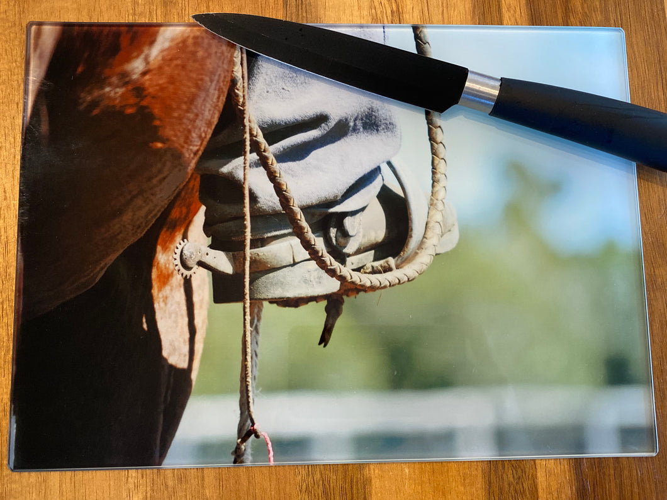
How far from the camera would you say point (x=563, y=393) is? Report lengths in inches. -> 12.3
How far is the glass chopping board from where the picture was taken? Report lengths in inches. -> 12.5
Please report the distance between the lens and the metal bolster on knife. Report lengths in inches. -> 12.6
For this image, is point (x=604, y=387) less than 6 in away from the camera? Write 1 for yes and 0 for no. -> 0
